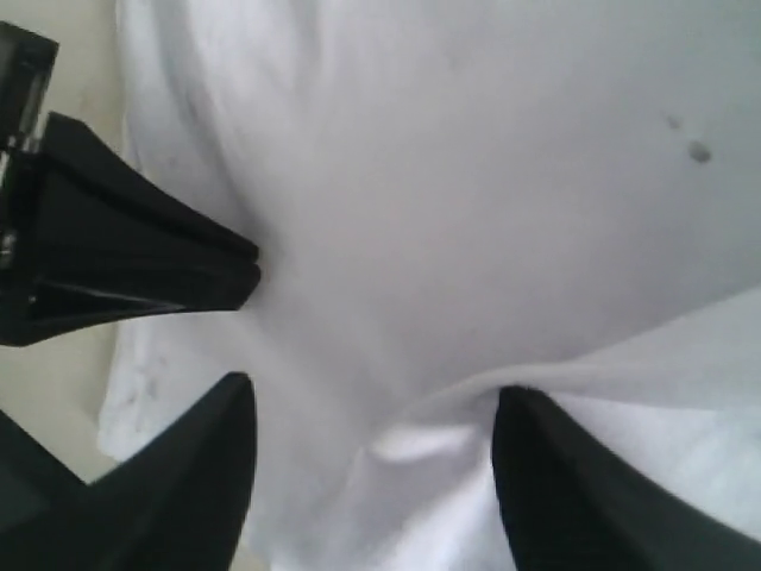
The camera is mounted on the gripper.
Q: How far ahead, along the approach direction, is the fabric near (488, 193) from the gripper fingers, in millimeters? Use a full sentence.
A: For the fingertips to be even with the fabric near (488, 193), the arm must advance 52mm.
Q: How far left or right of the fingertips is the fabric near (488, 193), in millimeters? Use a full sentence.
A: Centering the tool tip on the fabric near (488, 193) calls for a sideways translation of 30mm to the right.
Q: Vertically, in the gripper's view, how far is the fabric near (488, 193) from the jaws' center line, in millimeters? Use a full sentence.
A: In end-effector coordinates, the vertical delta from the gripper's pointing axis to the fabric near (488, 193) is 34mm up.
